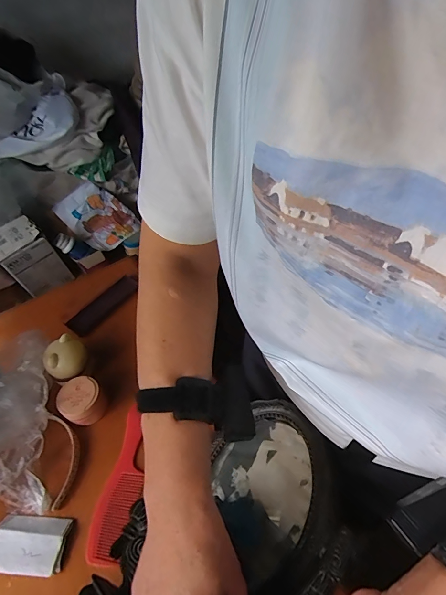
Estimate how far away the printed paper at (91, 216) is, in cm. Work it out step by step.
Edges: (73, 191), (122, 243)
Physical size ≈ 20.7 cm
Size in the image = √((122 - 73)² + (243 - 191)²) = 71 px
Focal length ≈ 350 px
Distance from the camera = focal length × physical size / size in the image = 350 × 20.7 / 71 = 102.0 cm
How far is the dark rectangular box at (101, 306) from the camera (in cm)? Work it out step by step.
Edges: (72, 332), (137, 278)
Physical size ≈ 16.5 cm
Size in the image = √((137 - 72)² + (332 - 278)²) = 85 px
Distance from the camera = focal length × physical size / size in the image = 350 × 16.5 / 85 = 67.9 cm
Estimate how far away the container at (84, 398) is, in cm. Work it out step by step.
Edges: (55, 402), (107, 402)
Physical size ≈ 8.0 cm
Size in the image = 107 - 55 = 52 px
Distance from the camera = focal length × physical size / size in the image = 350 × 8.0 / 52 = 53.8 cm
